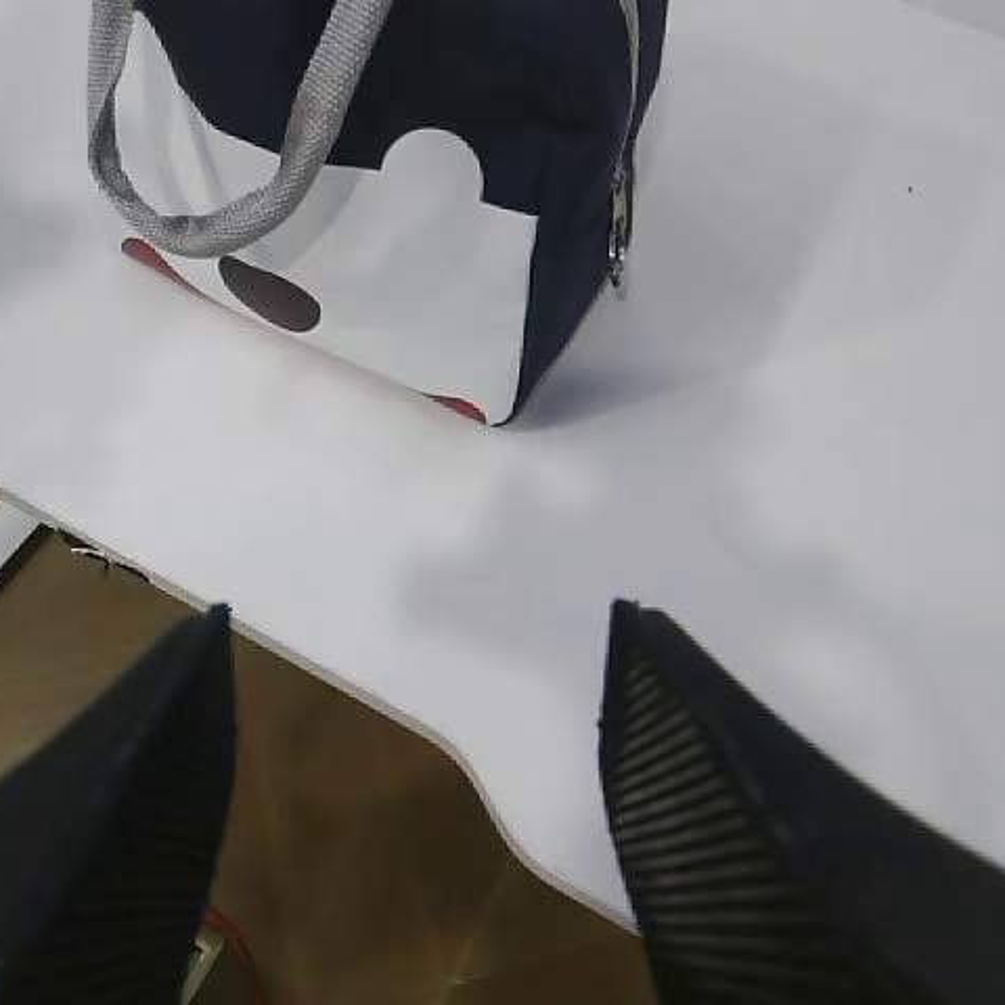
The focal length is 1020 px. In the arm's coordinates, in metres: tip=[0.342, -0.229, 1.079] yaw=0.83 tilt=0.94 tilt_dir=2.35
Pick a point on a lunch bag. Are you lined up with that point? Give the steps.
Lunch bag: at (444, 273)
Where the gripper would land if it went straight down: (349, 921)
Error right in the image ≈ 0.032 m
Error up in the image ≈ 0.234 m
Image right, in the arm's axes = (cos(yaw), sin(yaw)) = (cos(0.83), sin(0.83)) = (0.675, 0.738)
Image up, in the arm's axes = (-sin(yaw), cos(yaw)) = (-0.738, 0.675)
Move = error right * image right + error up * image up = 0.032 * (0.675, 0.738) + 0.234 * (-0.738, 0.675) = (-0.151, 0.182) m
Target = tip + move = (0.342, -0.229) + (-0.151, 0.182) = (0.191, -0.047) m
Length of the move = sqrt((-0.151)^2 + 0.182^2) = 0.236 m
Lined up (within 0.02 m)? 0.236 >= 0.02, so no
